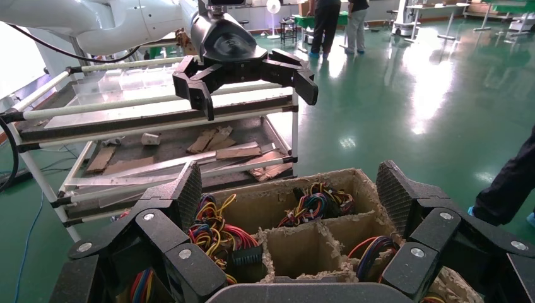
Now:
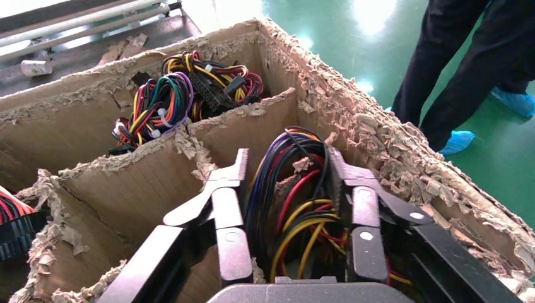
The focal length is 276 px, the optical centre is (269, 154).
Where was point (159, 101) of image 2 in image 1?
[310, 206]
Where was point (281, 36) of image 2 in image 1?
[369, 183]
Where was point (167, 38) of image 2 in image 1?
[248, 133]
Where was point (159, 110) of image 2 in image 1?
[310, 210]
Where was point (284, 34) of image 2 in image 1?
[370, 182]
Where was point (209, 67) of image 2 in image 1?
[330, 191]
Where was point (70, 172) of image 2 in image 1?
[270, 231]
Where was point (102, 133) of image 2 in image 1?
[264, 212]
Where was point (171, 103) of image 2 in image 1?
[317, 208]
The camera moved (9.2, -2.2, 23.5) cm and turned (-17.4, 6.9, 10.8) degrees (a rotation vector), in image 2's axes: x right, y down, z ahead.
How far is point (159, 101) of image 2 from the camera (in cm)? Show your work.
Same point in image 1: (310, 206)
Lens distortion: small
Without the rotation = (310, 206) rotated by (17.4, -6.9, -10.8) degrees = (277, 116)
Parallax in x = 277 - 159 = 118 px
Pixels from centre = 277 - 269 = 8 px
Depth = (focal length · move right - pixels from centre · move ahead) / parallax = (276 · 9.2 - 8 · 23.5) / 118 = (2539.2 - 188) / 118 = 2351.2 / 118 = 19.9 cm
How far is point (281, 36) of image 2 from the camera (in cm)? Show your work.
Same point in image 1: (369, 183)
Lens distortion: small
Without the rotation = (369, 183) rotated by (17.4, -6.9, -10.8) degrees = (330, 83)
Parallax in x = 330 - 281 = 49 px
Pixels from centre = 330 - 269 = 61 px
Depth = (focal length · move right - pixels from centre · move ahead) / parallax = (276 · 9.2 - 61 · 23.5) / 49 = (2539.2 - 1433.5) / 49 = 1105.7 / 49 = 22.6 cm
